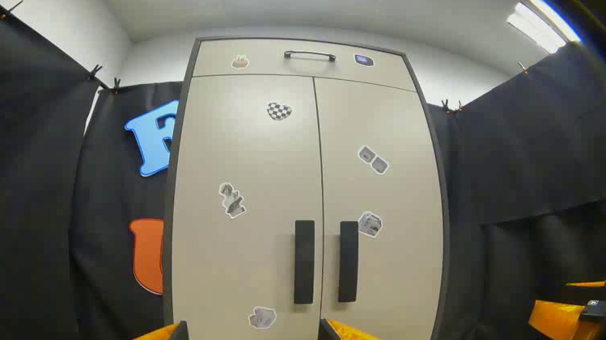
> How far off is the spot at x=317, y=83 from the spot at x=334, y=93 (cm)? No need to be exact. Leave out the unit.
4
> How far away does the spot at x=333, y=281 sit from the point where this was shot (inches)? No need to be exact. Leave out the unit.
14
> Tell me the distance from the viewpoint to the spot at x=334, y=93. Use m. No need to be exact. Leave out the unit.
0.48
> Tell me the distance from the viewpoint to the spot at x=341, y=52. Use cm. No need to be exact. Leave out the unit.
53
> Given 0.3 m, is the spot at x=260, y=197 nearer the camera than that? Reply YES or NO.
NO
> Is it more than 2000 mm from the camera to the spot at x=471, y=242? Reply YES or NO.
NO
